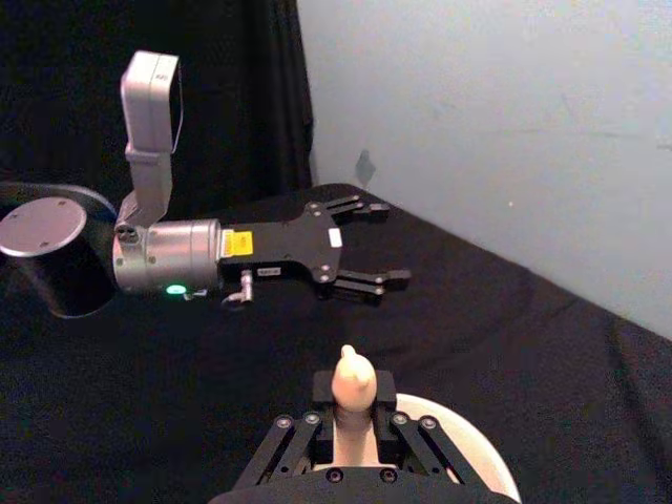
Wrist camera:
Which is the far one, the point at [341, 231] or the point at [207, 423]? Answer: The point at [341, 231]
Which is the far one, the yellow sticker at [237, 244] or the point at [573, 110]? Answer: The point at [573, 110]
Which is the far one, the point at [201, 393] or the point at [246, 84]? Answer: The point at [246, 84]
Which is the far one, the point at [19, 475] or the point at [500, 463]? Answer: The point at [19, 475]
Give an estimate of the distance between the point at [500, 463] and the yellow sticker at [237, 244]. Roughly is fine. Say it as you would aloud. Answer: Twenty-three centimetres
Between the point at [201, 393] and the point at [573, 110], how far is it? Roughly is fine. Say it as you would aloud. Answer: Forty-six centimetres
